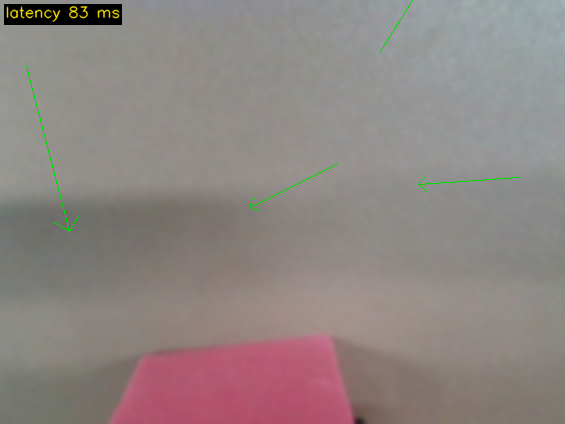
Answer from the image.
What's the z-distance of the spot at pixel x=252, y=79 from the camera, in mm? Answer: 159mm from the camera.
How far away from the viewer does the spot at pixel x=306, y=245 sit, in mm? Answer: I'd estimate 166mm.
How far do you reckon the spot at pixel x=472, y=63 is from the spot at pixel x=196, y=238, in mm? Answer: 93mm or so.
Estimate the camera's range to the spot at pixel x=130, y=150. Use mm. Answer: About 163mm.
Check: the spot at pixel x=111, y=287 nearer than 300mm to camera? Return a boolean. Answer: true
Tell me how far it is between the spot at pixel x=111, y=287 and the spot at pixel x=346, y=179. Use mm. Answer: 79mm
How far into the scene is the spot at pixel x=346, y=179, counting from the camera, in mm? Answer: 162mm.
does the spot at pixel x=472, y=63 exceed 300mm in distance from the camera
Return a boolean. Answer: false
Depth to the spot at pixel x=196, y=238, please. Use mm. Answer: Approximately 167mm.
